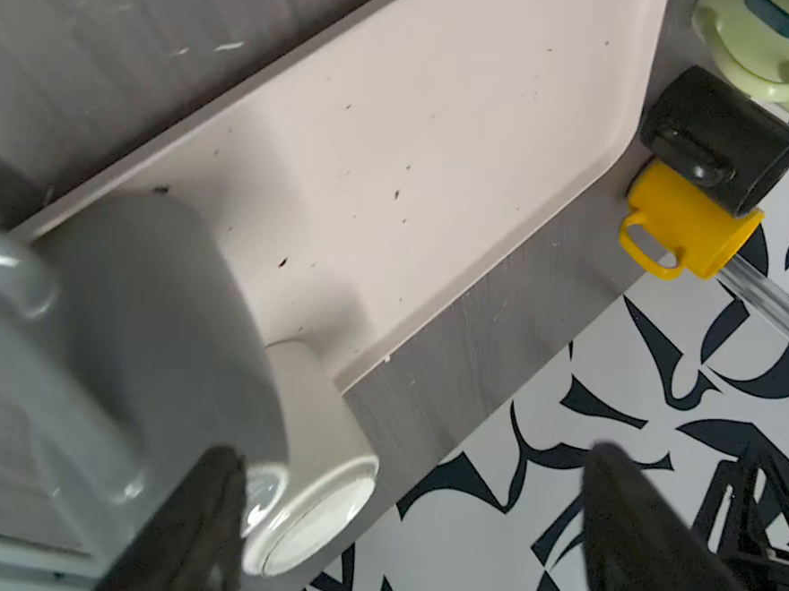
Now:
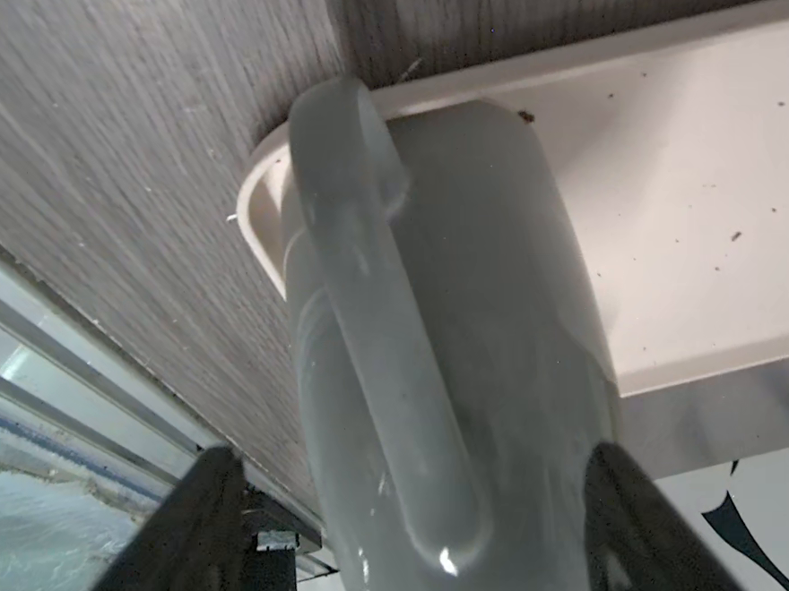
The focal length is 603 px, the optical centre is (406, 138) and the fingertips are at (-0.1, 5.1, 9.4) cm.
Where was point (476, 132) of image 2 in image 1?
[105, 221]
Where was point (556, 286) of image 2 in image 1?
[211, 318]
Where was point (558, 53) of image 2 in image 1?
[144, 147]
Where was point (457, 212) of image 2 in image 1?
[114, 291]
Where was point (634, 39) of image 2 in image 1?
[192, 119]
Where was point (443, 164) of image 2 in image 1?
[81, 253]
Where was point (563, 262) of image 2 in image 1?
[216, 295]
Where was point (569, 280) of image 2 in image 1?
[223, 308]
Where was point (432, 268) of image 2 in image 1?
[106, 340]
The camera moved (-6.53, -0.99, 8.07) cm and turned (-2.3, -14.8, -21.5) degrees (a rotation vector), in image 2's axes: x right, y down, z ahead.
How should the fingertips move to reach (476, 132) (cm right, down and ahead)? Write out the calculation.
In image 1: (105, 221)
Lens distortion: small
With the camera's turn undone = (105, 221) rotated by (2.3, 14.8, 21.5) degrees = (274, 112)
Parallax in x = 274 - 476 = -202 px
Pixels from centre = 274 - 406 = -132 px
Depth = (focal length * move right - pixels from centre * move ahead) / parallax = (603 * (-6.53) - (-132) * 8.07) / (-202) = (-3937.59 - (-1065.24)) / (-202) = -2872.35 / (-202) = 14.2 cm
Right of the camera = (x - centre x) * depth / focal length = (476 - 406) * 14.2 / 603 = 1.6 cm
Down from the camera = (y - centre y) * depth / focal length = (132 - 138) * 14.2 / 603 = -0.1 cm
From the fingertips = (right, down, depth) - fingertips = (1.6, -0.1, 14.2) - (-0.1, 5.1, 9.4) = (1.7, -5.2, 4.8) cm
Would closing now pinch that exact spot? no
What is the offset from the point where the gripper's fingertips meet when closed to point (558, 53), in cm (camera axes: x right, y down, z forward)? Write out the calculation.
In image 1: (144, 147)
Lens distortion: small
With the camera's turn undone = (144, 147) rotated by (2.3, 14.8, 21.5) degrees = (328, 61)
Parallax in x = 328 - 558 = -230 px
Pixels from centre = 328 - 406 = -78 px
Depth = (focal length * move right - pixels from centre * move ahead) / parallax = (603 * (-6.53) - (-78) * 8.07) / (-230) = (-3937.59 - (-629.46)) / (-230) = -3308.13 / (-230) = 14.4 cm
Right of the camera = (x - centre x) * depth / focal length = (558 - 406) * 14.4 / 603 = 3.6 cm
Down from the camera = (y - centre y) * depth / focal length = (53 - 138) * 14.4 / 603 = -2.0 cm
From the fingertips = (right, down, depth) - fingertips = (3.6, -2.0, 14.4) - (-0.1, 5.1, 9.4) = (3.7, -7.1, 5.0) cm
Would closing now pinch that exact spot? no
